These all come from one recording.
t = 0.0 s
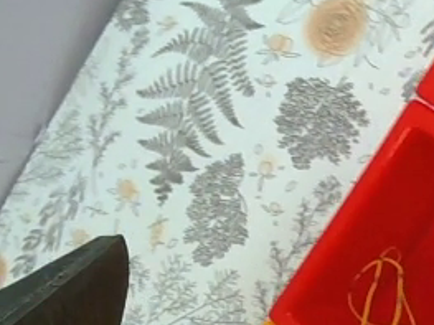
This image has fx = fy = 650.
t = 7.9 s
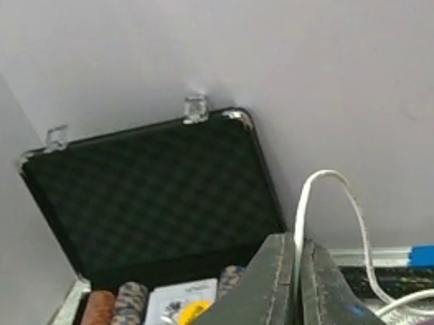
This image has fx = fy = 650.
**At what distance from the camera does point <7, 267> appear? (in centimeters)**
roughly 89.6 cm

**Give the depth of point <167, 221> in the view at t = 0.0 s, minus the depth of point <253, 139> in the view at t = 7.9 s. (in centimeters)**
-32.4 cm

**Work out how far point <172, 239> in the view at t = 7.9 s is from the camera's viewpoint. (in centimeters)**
roughly 87.8 cm

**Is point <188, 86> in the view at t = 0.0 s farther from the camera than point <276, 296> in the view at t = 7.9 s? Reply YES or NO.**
YES

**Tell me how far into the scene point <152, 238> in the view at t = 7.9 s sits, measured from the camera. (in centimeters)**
roughly 88.0 cm

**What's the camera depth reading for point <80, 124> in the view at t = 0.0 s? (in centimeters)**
roughly 52.3 cm

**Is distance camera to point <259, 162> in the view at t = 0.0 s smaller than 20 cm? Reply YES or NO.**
NO

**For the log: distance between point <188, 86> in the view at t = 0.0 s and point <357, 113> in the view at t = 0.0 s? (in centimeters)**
roughly 13.4 cm

